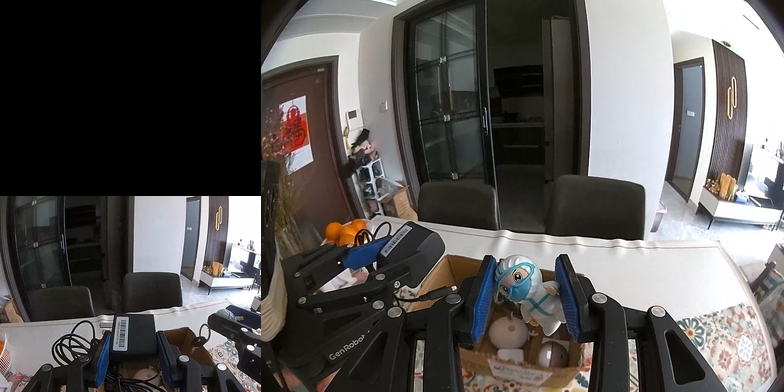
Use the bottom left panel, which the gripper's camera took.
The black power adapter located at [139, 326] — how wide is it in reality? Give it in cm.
4.1 centimetres

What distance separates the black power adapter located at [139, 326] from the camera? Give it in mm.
121 millimetres

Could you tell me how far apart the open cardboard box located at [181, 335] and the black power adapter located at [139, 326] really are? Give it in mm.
233 millimetres

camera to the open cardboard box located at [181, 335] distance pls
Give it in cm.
31.1 centimetres

